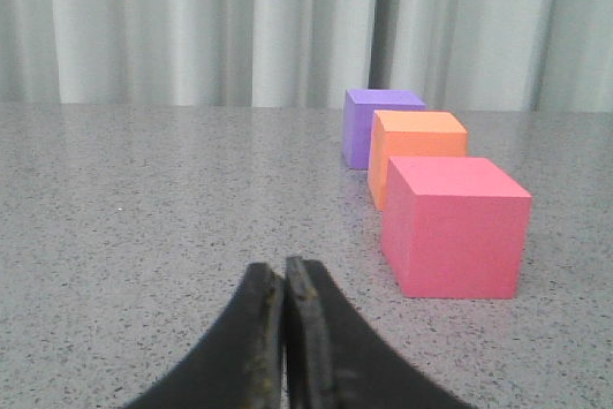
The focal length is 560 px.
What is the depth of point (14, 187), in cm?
43.5
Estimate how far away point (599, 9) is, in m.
0.711
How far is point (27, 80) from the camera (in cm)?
71.8
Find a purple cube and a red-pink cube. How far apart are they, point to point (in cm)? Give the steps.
Purple cube: pixel (362, 100), depth ≈ 48.9 cm
Red-pink cube: pixel (456, 213), depth ≈ 28.8 cm
Offset in the image plane ≈ 8.5 cm
Depth offset = 48.9 − 28.8 = 20.1 cm
Distance = √(offset in the image plane² + depth offset²) = √(8.5² + 20.1²) = 21.8 cm
